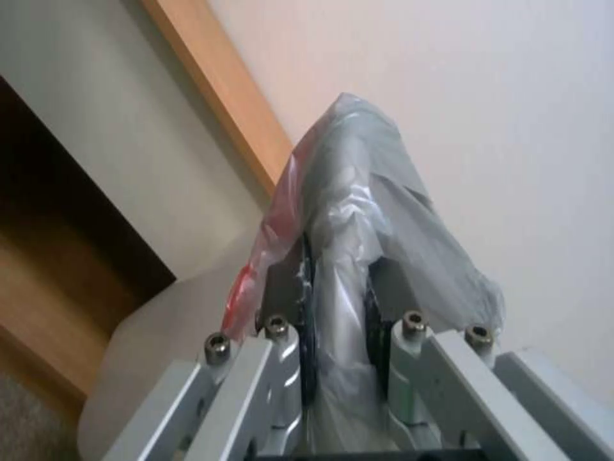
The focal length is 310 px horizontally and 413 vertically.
**Question:** If I drew a straight line from pixel 54,64 to pixel 84,294, how long would it be, in centimetres? Format: JSON
**Answer:** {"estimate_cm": 32.1}

**Question:** What's the z-distance of pixel 86,25 from the camera, in centimetres? Format: JSON
**Answer:** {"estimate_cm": 30.3}

**Question:** Can you measure pixel 286,300 to pixel 197,232, in centimetres? Format: JSON
**Answer:** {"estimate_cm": 31.5}

**Question:** Of pixel 551,162 and pixel 84,294, which lies nearer to the camera? Format: JSON
**Answer:** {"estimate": "pixel 84,294"}

